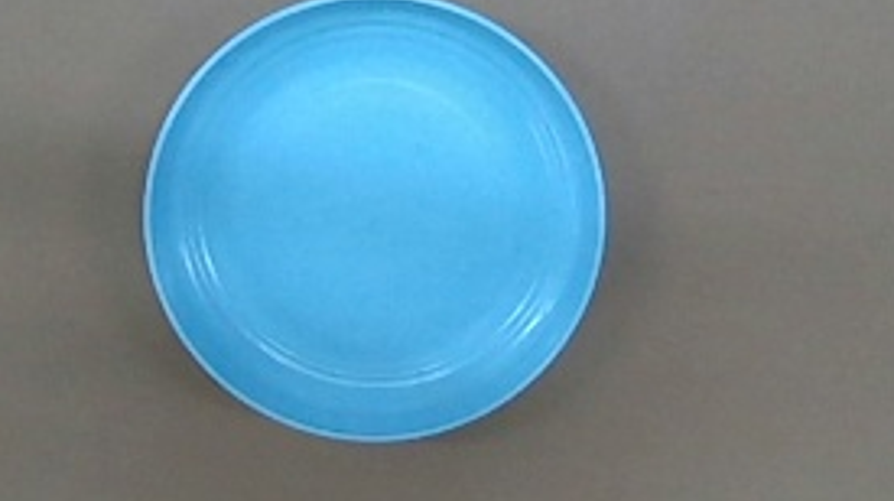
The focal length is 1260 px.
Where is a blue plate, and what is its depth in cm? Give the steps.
Pixel: (375, 180)
Opposite edges: (144, 217), (603, 217)
Size in the image = 603 - 144 = 459 px
Physical size ≈ 19.7 cm
Depth = focal length × physical size / size in the image = 1260 × 19.7 / 459 = 54.1 cm
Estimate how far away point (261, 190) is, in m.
0.56
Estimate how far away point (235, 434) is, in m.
0.58
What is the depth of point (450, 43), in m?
0.55
